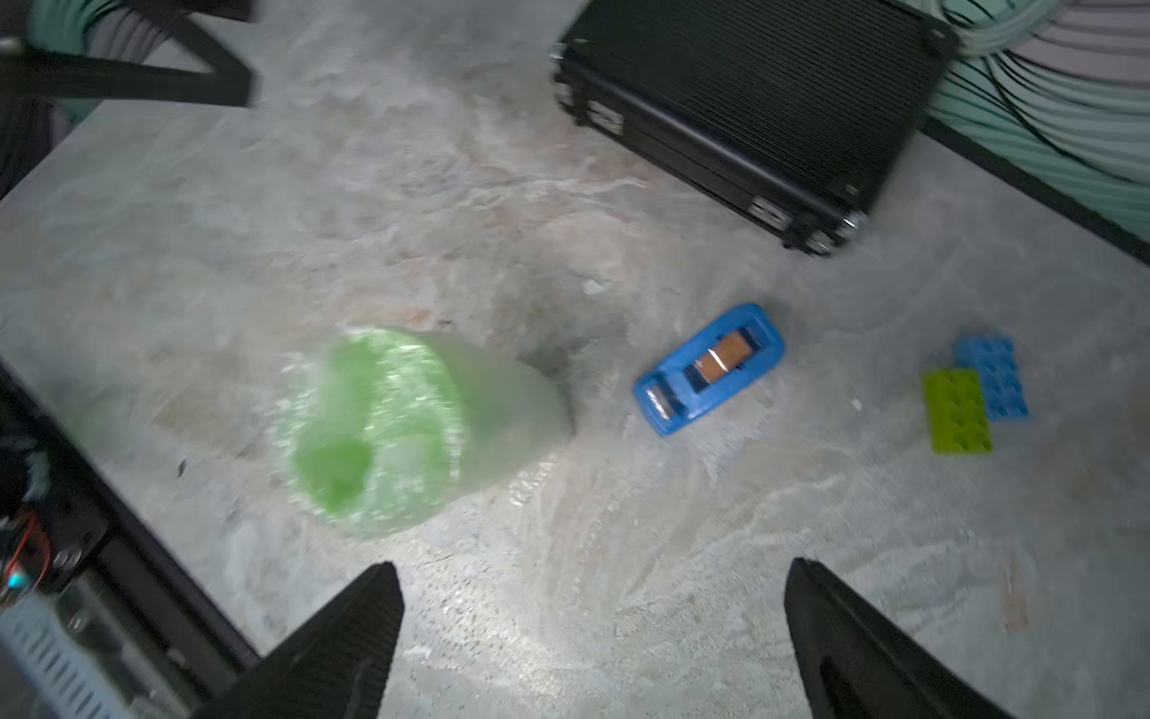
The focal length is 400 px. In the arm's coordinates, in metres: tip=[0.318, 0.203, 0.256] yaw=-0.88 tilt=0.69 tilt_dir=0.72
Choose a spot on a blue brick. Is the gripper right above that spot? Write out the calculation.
Blue brick: pixel (992, 375)
Spot straight below the gripper: (591, 492)
Gap right in the picture ≈ 0.337 m
Gap up in the picture ≈ 0.092 m
Picture right, in the arm's axes = (cos(yaw), sin(yaw)) = (cos(-0.88), sin(-0.88)) = (0.637, -0.771)
Picture up, in the arm's axes = (-sin(yaw), cos(yaw)) = (0.771, 0.637)
Move = gap right · picture right + gap up · picture up = 0.337 · (0.637, -0.771) + 0.092 · (0.771, 0.637) = (0.286, -0.201) m
Target = tip + move = (0.318, 0.203) + (0.286, -0.201) = (0.604, 0.002) m
Distance to move = √(0.286² + (-0.201)²) = 0.350 m
Lined up (within 0.02 m)? 0.350 ≥ 0.02, so no
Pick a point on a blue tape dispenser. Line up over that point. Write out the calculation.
Blue tape dispenser: pixel (708, 369)
Spot straight below the gripper: (591, 492)
Gap right in the picture ≈ 0.094 m
Gap up in the picture ≈ 0.092 m
Picture right, in the arm's axes = (cos(yaw), sin(yaw)) = (cos(-0.88), sin(-0.88)) = (0.637, -0.771)
Picture up, in the arm's axes = (-sin(yaw), cos(yaw)) = (0.771, 0.637)
Move = gap right · picture right + gap up · picture up = 0.094 · (0.637, -0.771) + 0.092 · (0.771, 0.637) = (0.131, -0.014) m
Target = tip + move = (0.318, 0.203) + (0.131, -0.014) = (0.449, 0.189) m
Distance to move = √(0.131² + (-0.014)²) = 0.132 m
Lined up already (within 0.02 m)? 0.132 ≥ 0.02, so no
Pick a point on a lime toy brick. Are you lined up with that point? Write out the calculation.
Lime toy brick: pixel (956, 411)
Spot straight below the gripper: (591, 492)
Gap right in the picture ≈ 0.301 m
Gap up in the picture ≈ 0.064 m
Picture right, in the arm's axes = (cos(yaw), sin(yaw)) = (cos(-0.88), sin(-0.88)) = (0.637, -0.771)
Picture up, in the arm's axes = (-sin(yaw), cos(yaw)) = (0.771, 0.637)
Move = gap right · picture right + gap up · picture up = 0.301 · (0.637, -0.771) + 0.064 · (0.771, 0.637) = (0.241, -0.191) m
Target = tip + move = (0.318, 0.203) + (0.241, -0.191) = (0.559, 0.012) m
Distance to move = √(0.241² + (-0.191)²) = 0.308 m
Lined up (within 0.02 m)? 0.308 ≥ 0.02, so no
